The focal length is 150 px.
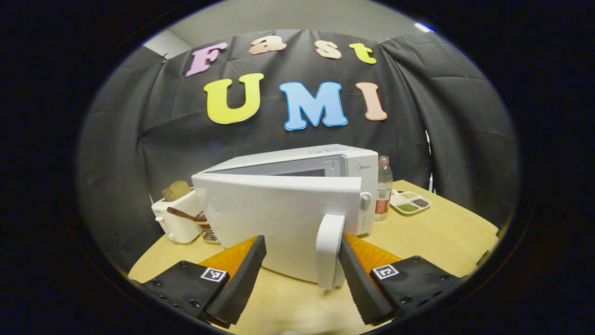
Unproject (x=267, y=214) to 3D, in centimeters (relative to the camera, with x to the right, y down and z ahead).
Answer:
(-3.8, 6.4, 17.8)

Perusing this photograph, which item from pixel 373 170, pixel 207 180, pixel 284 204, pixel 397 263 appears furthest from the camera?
pixel 373 170

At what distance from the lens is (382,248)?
311mm

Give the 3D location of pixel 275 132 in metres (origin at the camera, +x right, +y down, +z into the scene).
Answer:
(-0.115, -0.223, 0.750)

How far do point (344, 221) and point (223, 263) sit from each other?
0.117 meters

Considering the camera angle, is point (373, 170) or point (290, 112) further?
point (290, 112)

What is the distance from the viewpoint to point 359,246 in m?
0.105

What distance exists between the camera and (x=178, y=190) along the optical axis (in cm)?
43.0

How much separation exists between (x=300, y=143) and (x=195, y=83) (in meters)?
0.815

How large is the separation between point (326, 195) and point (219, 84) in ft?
3.019

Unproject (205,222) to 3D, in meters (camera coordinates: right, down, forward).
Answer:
(-0.295, 0.193, 0.384)

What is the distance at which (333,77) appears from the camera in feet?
2.488

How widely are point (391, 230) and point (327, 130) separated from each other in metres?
0.656

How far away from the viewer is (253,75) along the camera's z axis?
68.1 cm

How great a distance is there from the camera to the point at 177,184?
439 millimetres

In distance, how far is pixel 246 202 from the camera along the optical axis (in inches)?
7.40

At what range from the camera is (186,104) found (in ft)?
2.004

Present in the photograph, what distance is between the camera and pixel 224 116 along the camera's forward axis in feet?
2.223

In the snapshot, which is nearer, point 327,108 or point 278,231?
point 278,231

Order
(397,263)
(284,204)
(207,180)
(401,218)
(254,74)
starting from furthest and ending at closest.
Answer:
(254,74), (401,218), (207,180), (284,204), (397,263)

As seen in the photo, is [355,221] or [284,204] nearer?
[355,221]

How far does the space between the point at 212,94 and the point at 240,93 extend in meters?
0.172

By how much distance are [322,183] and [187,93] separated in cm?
100.8
